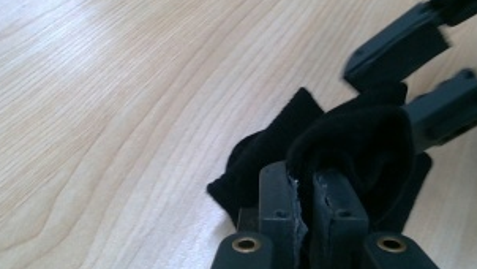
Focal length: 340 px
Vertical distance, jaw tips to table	47 mm
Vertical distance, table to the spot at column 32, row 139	0 mm
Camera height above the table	147 mm
